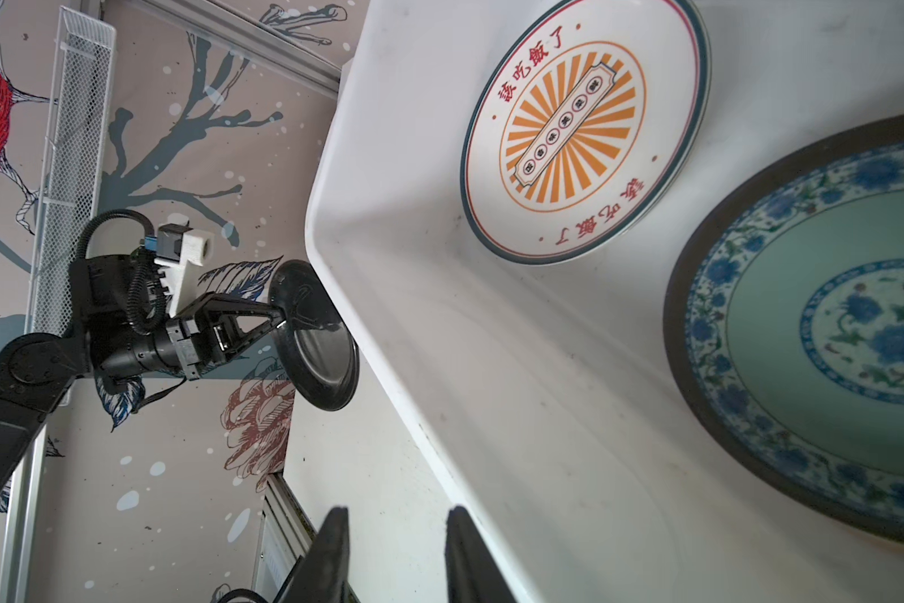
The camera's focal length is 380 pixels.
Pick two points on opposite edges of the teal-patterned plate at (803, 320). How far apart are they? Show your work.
True span ≈ 14.3 cm
Opposite edges: (802, 149), (802, 501)
Apparent span = 501 − 149 = 352 px
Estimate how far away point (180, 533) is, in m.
0.696
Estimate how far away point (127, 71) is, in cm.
55.8
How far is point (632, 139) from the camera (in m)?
0.241
